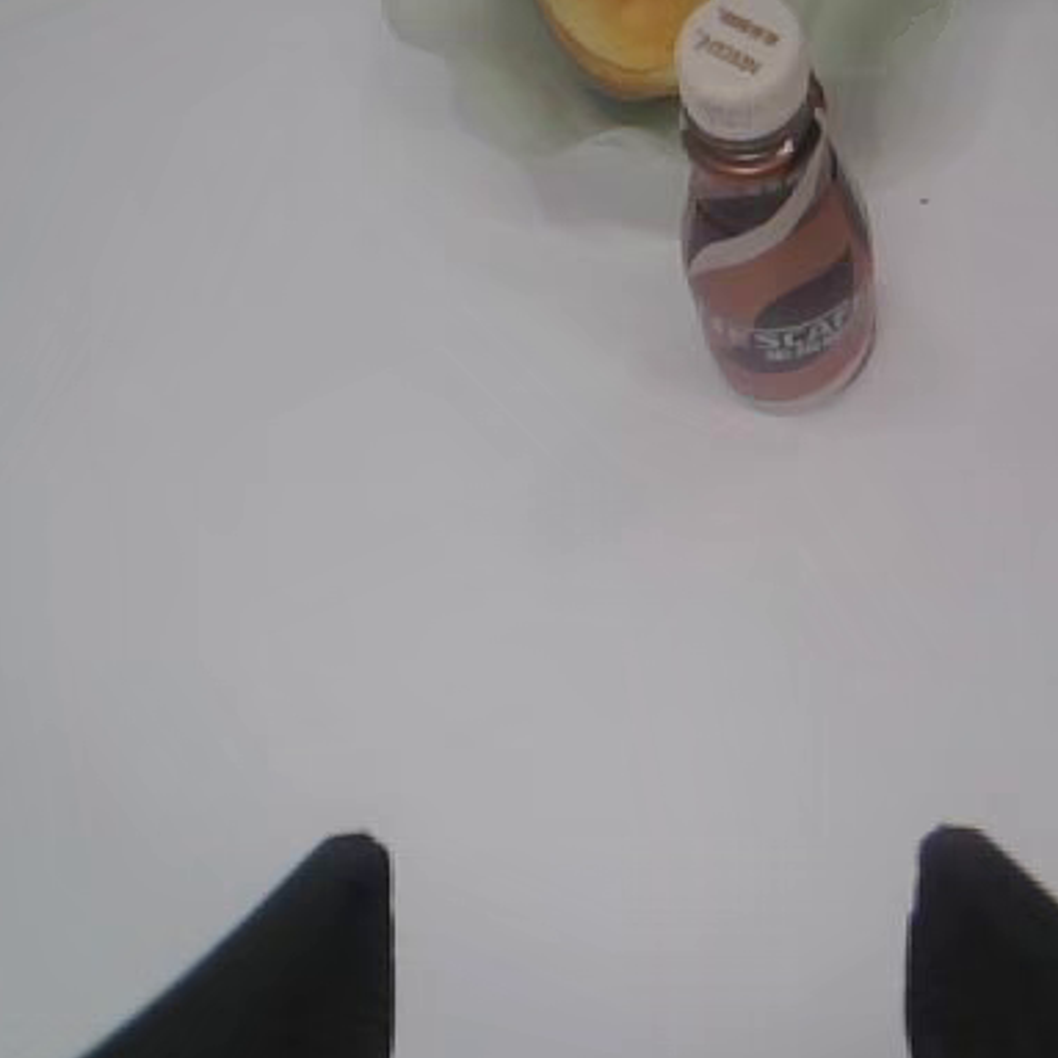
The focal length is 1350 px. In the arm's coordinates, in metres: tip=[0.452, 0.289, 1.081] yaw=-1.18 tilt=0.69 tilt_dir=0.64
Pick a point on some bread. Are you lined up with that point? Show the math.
Bread: at (611, 6)
Spot straight below the gripper: (840, 972)
Gap right in the picture ~ -0.061 m
Gap up in the picture ~ 0.314 m
Picture right, in the arm's axes = (cos(yaw), sin(yaw)) = (cos(-1.18), sin(-1.18)) = (0.381, -0.925)
Picture up, in the arm's axes = (-sin(yaw), cos(yaw)) = (0.925, 0.381)
Move = gap right * picture right + gap up * picture up = -0.061 * (0.381, -0.925) + 0.314 * (0.925, 0.381) = (0.267, 0.176) m
Target = tip + move = (0.452, 0.289) + (0.267, 0.176) = (0.719, 0.465) m
Length of the move = sqrt(0.267**2 + 0.176**2) = 0.320 m
Lined up (within 0.02 m)? 0.320 >= 0.02, so no
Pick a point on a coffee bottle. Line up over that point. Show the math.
Coffee bottle: at (777, 244)
Spot straight below the gripper: (840, 972)
Gap right in the picture ~ -0.004 m
Gap up in the picture ~ 0.192 m
Picture right, in the arm's axes = (cos(yaw), sin(yaw)) = (cos(-1.18), sin(-1.18)) = (0.381, -0.925)
Picture up, in the arm's axes = (-sin(yaw), cos(yaw)) = (0.925, 0.381)
Move = gap right * picture right + gap up * picture up = -0.004 * (0.381, -0.925) + 0.192 * (0.925, 0.381) = (0.176, 0.077) m
Target = tip + move = (0.452, 0.289) + (0.176, 0.077) = (0.628, 0.366) m
Length of the move = sqrt(0.176**2 + 0.077**2) = 0.192 m
Lined up before moving (within 0.02 m)? 0.192 >= 0.02, so no
